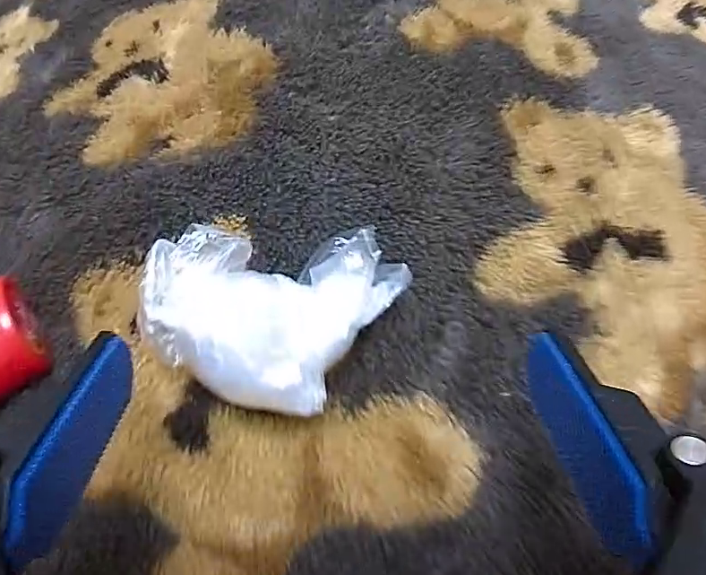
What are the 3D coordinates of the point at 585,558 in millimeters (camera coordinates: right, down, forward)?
(57, 70, 117)

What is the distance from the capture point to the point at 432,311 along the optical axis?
0.156 metres

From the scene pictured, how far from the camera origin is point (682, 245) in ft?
0.524

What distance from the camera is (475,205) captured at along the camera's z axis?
0.173 m

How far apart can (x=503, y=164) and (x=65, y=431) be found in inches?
6.14

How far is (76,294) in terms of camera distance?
16.5cm

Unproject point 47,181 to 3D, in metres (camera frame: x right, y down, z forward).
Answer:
(-0.122, -0.038, 0.192)

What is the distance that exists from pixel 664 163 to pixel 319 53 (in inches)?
5.85

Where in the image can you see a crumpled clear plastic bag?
(256, 319)

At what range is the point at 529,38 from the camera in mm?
219

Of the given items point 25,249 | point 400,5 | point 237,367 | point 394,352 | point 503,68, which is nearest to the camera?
point 237,367

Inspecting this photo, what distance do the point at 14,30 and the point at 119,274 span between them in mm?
214

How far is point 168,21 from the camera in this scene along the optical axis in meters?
0.244

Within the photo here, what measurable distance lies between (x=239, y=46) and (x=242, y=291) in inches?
5.82

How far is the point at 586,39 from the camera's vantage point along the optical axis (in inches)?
8.55

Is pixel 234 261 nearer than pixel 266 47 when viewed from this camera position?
Yes

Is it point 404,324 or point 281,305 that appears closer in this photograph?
point 281,305

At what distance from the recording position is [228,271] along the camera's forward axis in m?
0.134
